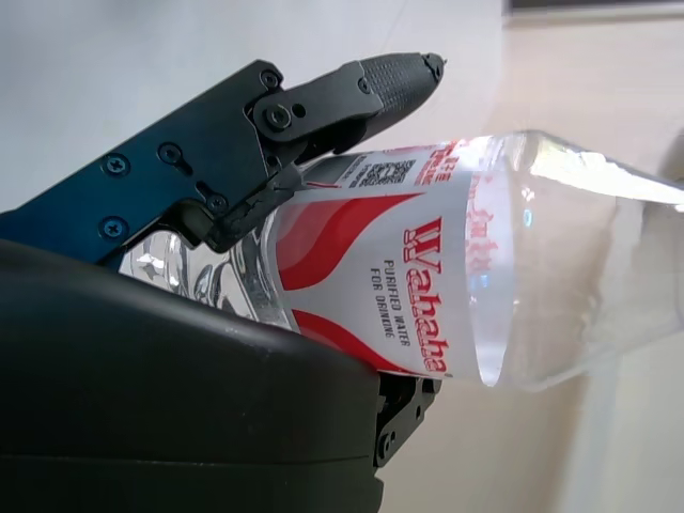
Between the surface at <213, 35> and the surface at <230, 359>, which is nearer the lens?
surface at <230, 359>
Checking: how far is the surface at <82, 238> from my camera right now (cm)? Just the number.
6.7
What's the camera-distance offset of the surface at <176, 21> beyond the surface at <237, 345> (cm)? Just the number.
18.0
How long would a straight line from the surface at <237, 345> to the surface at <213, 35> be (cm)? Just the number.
26.4
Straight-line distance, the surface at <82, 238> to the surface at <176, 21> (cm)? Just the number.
22.9
